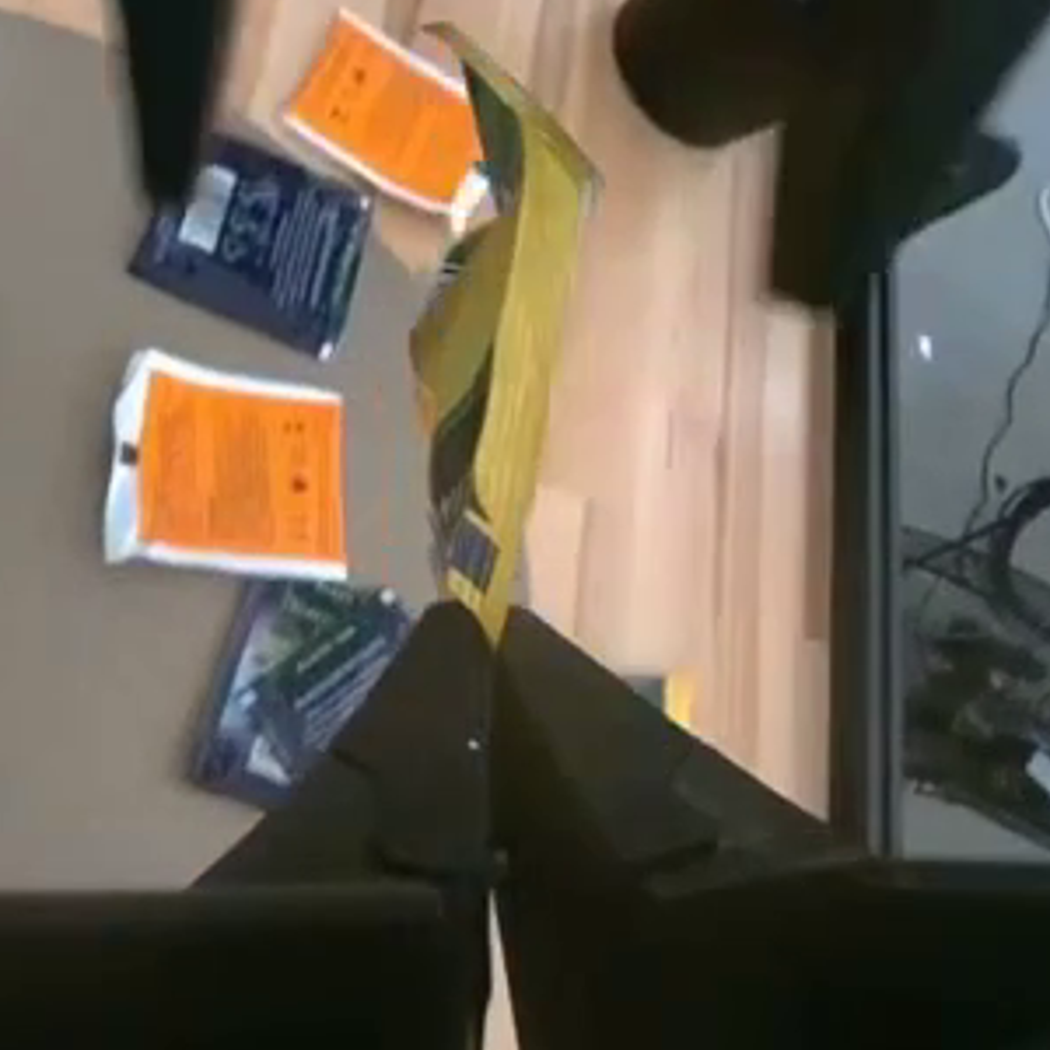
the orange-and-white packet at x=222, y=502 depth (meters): 0.36
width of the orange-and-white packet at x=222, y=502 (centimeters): 8
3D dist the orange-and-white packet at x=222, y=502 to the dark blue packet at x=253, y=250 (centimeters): 9
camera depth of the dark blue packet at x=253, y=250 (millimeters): 384
